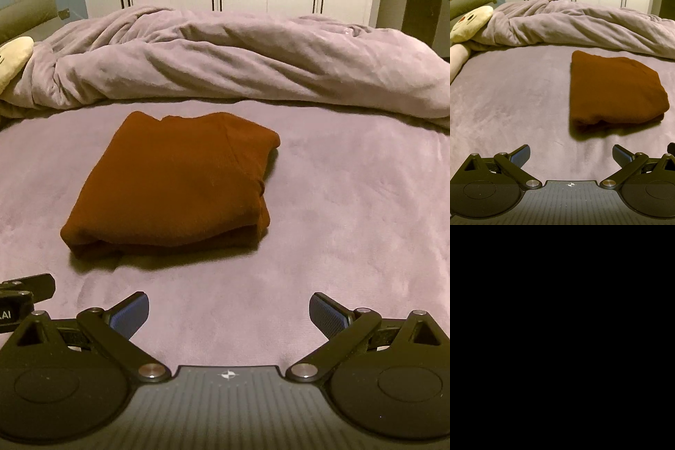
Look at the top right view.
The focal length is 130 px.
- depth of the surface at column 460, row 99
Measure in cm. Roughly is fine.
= 34
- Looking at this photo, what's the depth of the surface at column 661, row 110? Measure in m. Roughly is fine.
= 0.21
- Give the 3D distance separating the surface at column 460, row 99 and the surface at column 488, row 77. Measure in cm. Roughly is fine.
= 13
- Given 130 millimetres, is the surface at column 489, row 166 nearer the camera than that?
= yes
